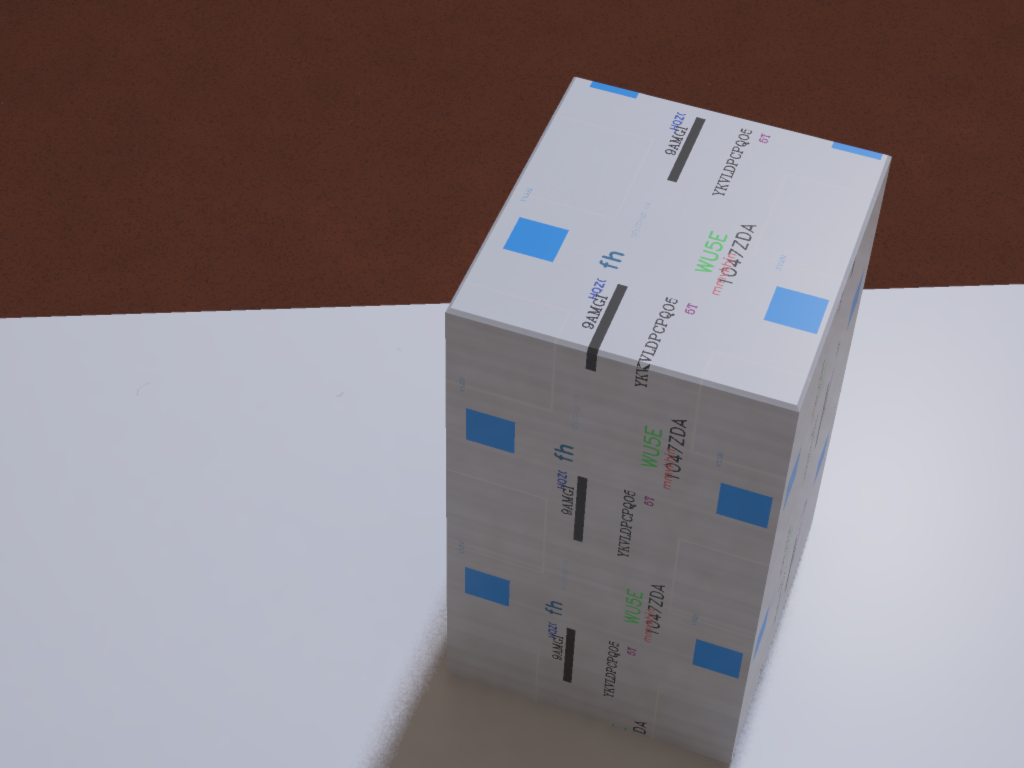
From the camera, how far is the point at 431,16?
1665 mm

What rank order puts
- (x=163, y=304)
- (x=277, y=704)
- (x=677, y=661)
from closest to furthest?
(x=677, y=661) < (x=277, y=704) < (x=163, y=304)

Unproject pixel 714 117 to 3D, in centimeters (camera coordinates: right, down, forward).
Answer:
(4.2, -5.5, 40.7)

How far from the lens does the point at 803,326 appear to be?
1.207ft

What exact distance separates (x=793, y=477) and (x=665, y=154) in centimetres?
7.0

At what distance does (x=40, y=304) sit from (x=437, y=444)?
983mm

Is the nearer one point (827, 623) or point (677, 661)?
point (677, 661)

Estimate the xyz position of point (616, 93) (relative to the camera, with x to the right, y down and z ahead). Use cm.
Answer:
(2.2, -6.0, 41.1)

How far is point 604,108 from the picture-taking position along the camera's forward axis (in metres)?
0.408

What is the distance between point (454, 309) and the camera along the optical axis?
0.369 m

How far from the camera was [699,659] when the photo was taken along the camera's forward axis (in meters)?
0.419

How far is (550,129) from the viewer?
0.403 meters

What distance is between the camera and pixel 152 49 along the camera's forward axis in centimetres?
162.8

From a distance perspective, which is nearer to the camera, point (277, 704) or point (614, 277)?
point (614, 277)

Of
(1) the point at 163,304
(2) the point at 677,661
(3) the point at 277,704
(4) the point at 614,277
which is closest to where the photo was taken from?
(4) the point at 614,277

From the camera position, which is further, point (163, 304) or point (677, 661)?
point (163, 304)

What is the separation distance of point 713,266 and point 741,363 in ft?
0.083

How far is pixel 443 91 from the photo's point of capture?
1601 millimetres

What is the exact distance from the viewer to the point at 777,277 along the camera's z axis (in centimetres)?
37.6

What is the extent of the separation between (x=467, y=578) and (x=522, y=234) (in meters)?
0.085

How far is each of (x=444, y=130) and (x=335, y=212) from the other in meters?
0.125

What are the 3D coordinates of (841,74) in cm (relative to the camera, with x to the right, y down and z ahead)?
(27.0, -25.4, 162.6)
